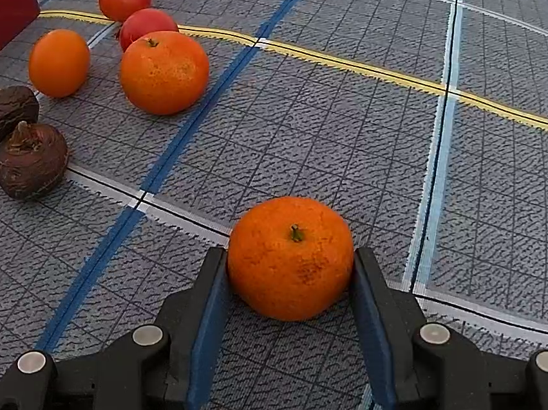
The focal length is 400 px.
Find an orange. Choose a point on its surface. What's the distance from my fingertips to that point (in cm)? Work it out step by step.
Where the fingertips would meet: pixel (290, 269), depth: about 12.9 cm
Orange: pixel (290, 257), depth: about 10.4 cm
Forward = object depth - fingertip depth = 10.4 - 12.9 = -2.5 cm
Right of the fingertips: about 0.0 cm
Down from the fingertips: about -1.1 cm
Total distance = sqrt(forward^2 + right^2 + down^2) = sqrt((-2.5)^2 + 0.0^2 + (-1.1)^2) = 2.7 cm
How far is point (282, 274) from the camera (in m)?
0.103
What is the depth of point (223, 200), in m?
0.147
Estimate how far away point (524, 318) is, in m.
0.113
